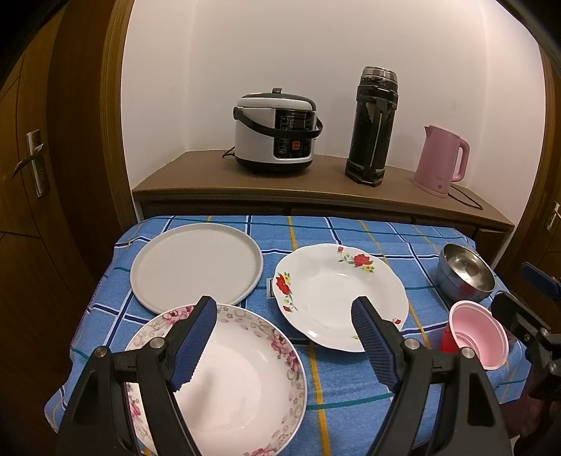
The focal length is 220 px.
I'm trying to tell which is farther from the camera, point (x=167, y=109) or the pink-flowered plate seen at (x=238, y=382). point (x=167, y=109)
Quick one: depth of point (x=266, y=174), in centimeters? 51.6
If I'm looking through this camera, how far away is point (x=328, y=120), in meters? 0.706
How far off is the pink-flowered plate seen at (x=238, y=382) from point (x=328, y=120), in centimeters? 82.3
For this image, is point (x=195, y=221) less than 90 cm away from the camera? Yes
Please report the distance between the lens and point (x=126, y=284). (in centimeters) 24.7
